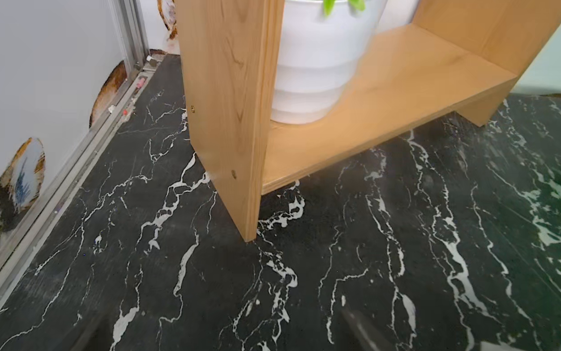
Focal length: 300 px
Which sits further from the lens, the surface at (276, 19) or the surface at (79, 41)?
surface at (79, 41)
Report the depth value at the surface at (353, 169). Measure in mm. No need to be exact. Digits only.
378
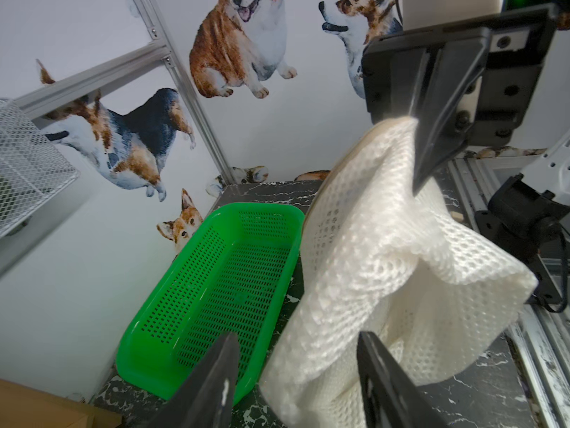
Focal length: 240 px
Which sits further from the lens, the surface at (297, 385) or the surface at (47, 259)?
surface at (47, 259)
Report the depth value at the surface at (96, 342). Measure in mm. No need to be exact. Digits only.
514
